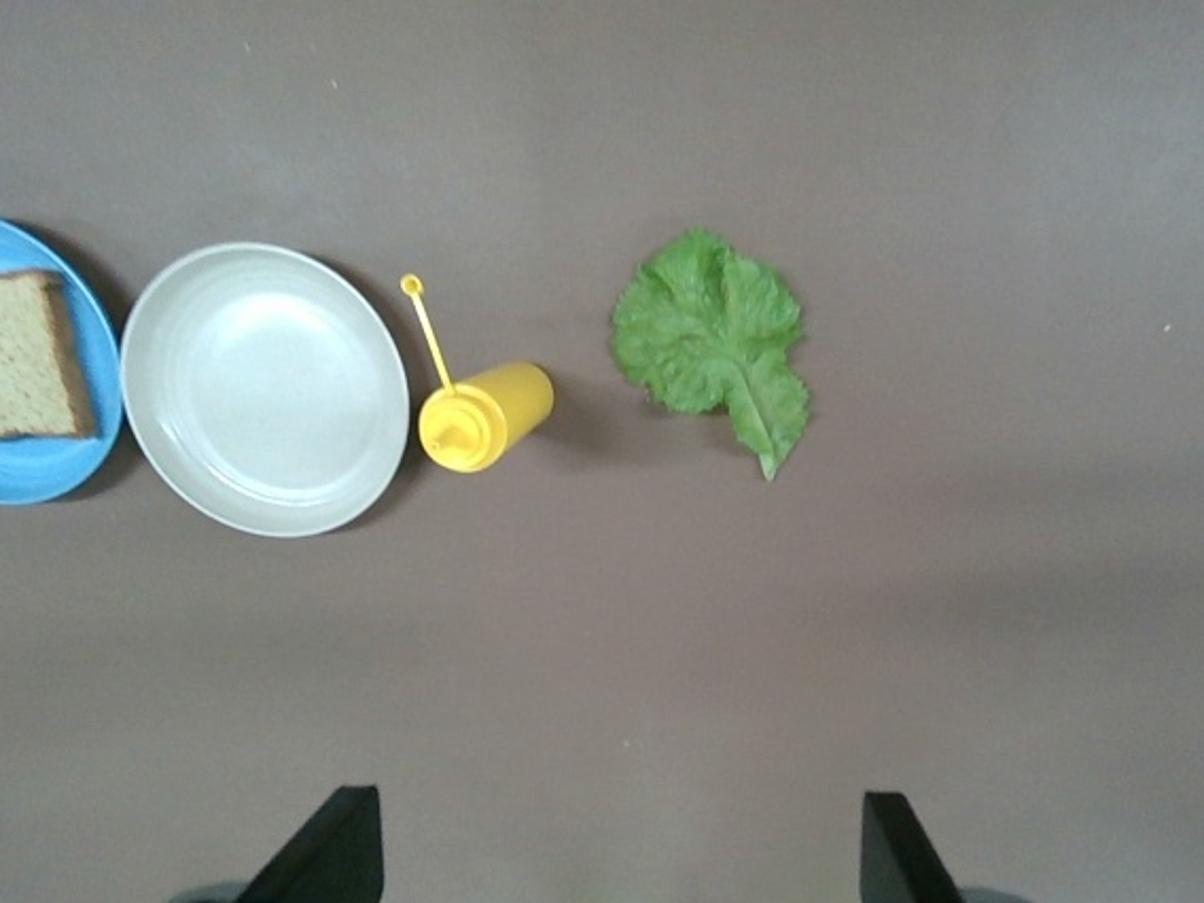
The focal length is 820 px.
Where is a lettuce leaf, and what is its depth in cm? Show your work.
Location: (711, 342)
Endpoints: (632, 281), (811, 401)
Apparent span = sqrt((811 - 632)^2 + (401 - 281)^2) = 216 px
Actual span ≈ 14.4 cm
Distance = focal length * actual span / apparent span = 820 * 14.4 / 216 = 54.7 cm
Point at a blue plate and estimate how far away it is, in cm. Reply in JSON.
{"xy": [45, 473], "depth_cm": 58.0}
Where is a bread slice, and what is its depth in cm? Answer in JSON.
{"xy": [32, 359], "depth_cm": 55.7}
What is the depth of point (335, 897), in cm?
13.0
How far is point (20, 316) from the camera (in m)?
0.550
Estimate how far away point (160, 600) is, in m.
0.626
